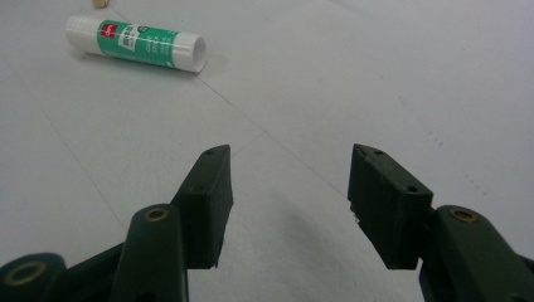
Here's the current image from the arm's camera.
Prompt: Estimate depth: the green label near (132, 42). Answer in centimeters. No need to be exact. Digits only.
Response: 18

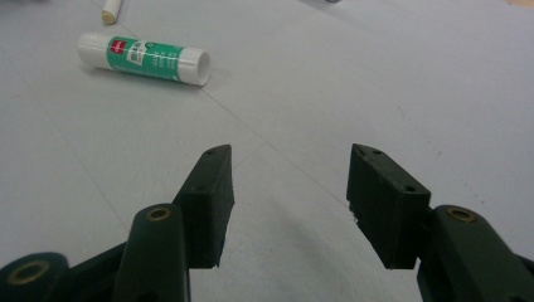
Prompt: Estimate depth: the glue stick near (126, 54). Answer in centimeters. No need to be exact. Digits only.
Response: 19

